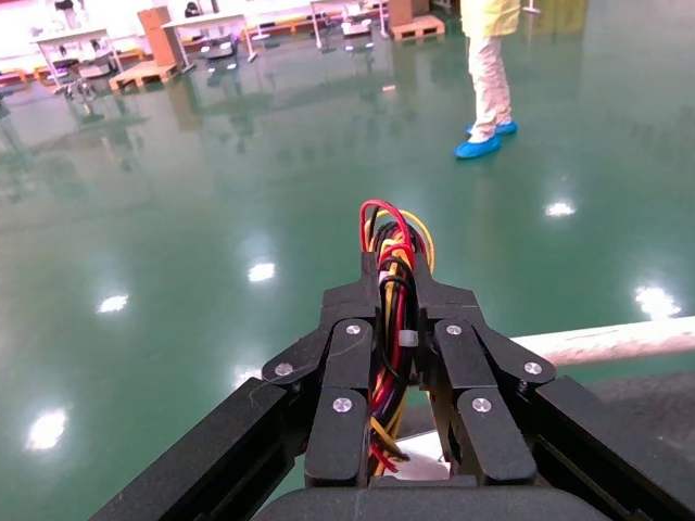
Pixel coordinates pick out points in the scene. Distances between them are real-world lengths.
est. distance point (x=232, y=189) to point (x=548, y=307) - 2.07 meters
point (x=545, y=297) to point (x=560, y=114) straight line - 2.07 meters
sensor-to-point (x=539, y=300) distance - 1.72 meters
